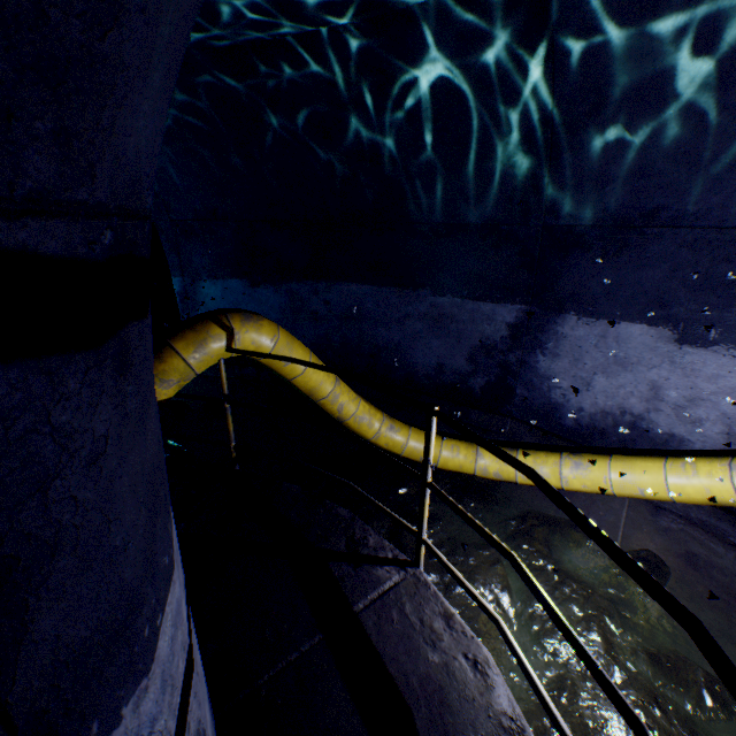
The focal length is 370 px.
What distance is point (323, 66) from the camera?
3.70 m

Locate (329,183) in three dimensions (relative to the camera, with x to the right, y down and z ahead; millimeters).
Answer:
(-534, -2557, 5098)

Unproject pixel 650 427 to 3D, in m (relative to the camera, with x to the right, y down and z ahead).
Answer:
(3.03, 0.63, 3.95)

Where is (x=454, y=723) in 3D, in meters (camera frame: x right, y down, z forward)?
(0.42, 1.70, 1.76)

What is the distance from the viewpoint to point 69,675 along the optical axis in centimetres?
61

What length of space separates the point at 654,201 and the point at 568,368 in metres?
1.88

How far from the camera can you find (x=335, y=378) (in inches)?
163

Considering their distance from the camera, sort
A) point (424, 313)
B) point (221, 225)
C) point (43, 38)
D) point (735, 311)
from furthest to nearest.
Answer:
point (221, 225) > point (424, 313) > point (735, 311) > point (43, 38)

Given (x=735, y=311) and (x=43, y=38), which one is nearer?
(x=43, y=38)

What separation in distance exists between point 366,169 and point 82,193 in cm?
488

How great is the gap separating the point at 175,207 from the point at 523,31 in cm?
524

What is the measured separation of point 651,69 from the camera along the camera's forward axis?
2.75 m

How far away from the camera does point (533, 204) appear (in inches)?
162

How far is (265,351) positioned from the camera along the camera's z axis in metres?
3.38

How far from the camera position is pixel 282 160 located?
16.5 feet

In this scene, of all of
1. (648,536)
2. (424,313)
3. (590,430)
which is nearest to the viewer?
(648,536)

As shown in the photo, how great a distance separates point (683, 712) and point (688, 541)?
1.60 meters

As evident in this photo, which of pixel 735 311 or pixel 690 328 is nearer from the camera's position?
pixel 735 311

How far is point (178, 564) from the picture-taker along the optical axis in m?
1.24

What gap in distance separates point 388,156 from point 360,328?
2472mm

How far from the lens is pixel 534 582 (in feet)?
5.41

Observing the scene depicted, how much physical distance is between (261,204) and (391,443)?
405cm

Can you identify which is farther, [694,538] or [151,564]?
[694,538]
